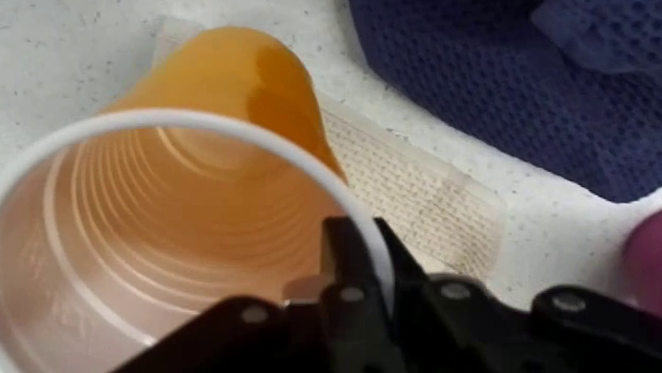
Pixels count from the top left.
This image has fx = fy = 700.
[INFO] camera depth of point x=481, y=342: 4.3 inches
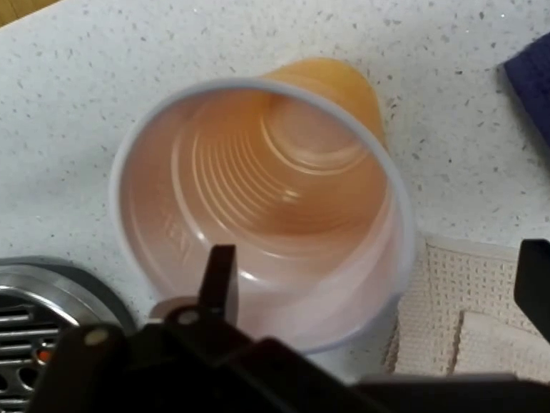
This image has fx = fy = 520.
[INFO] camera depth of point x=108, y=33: 10.6 inches
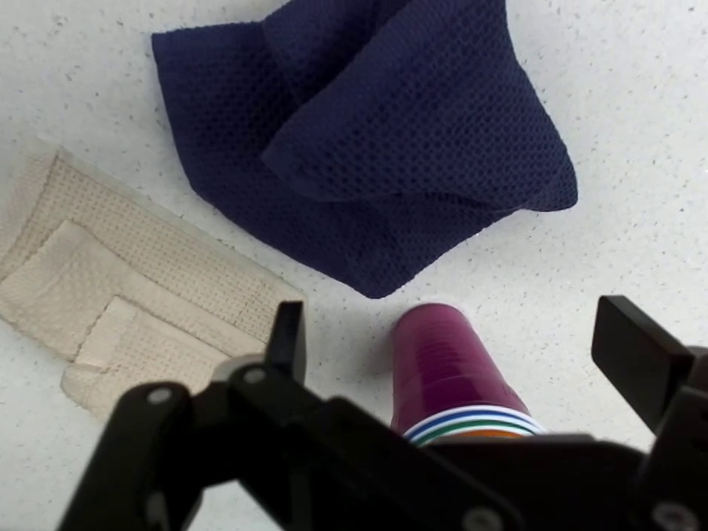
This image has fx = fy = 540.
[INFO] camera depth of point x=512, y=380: 16.4 inches
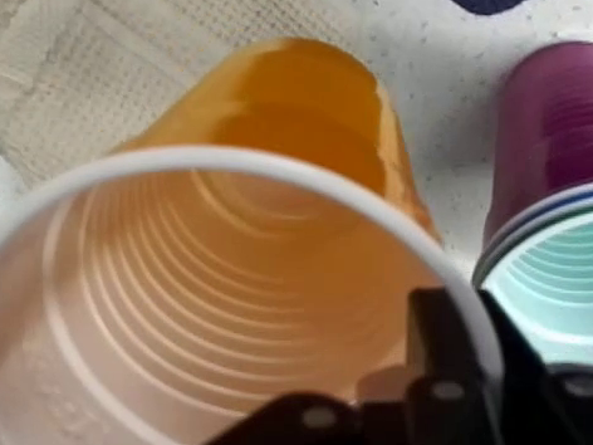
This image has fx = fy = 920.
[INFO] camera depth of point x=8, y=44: 13.6 inches
